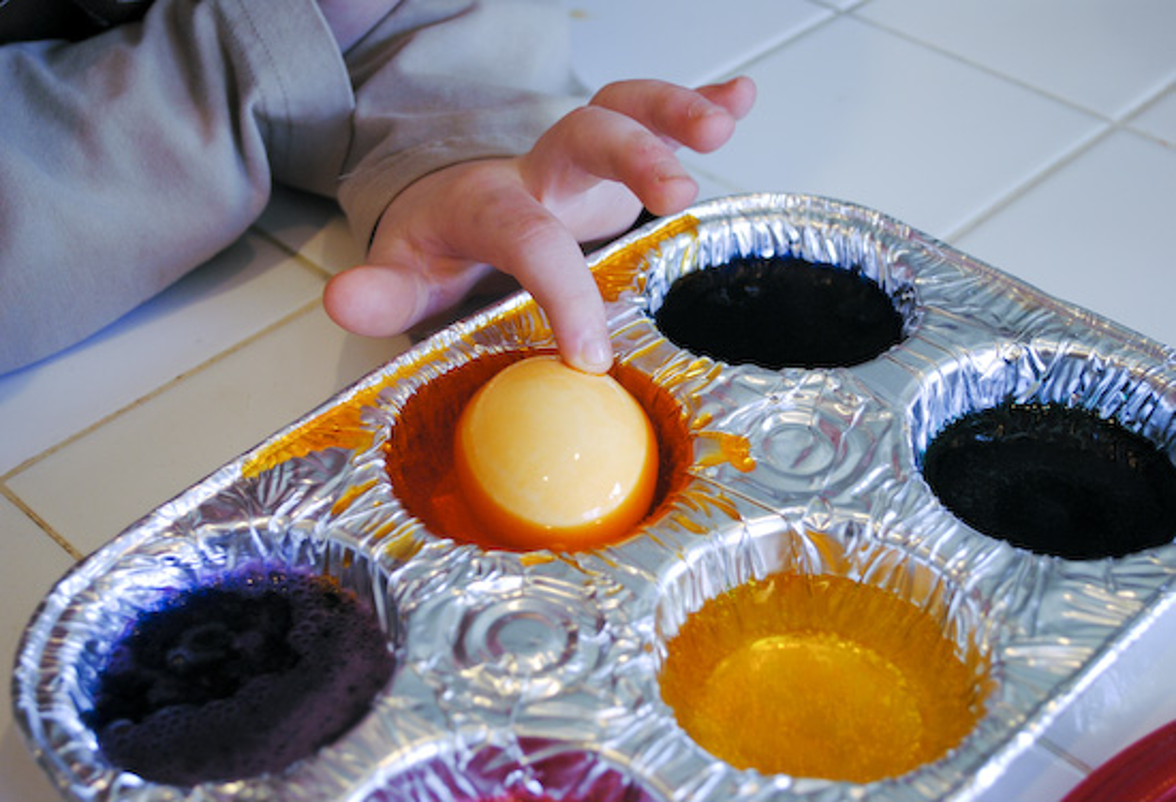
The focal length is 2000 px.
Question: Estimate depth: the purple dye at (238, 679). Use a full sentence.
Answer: The distance from the camera to the purple dye at (238, 679) is 0.398 m.

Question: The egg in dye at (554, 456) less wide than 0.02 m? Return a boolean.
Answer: false

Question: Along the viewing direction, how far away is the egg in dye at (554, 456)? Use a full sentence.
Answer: Seen from the camera, the egg in dye at (554, 456) lies at a depth of 0.421 m.

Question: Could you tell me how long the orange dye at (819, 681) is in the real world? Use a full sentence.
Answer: The actual length of the orange dye at (819, 681) is close to 0.066 m.

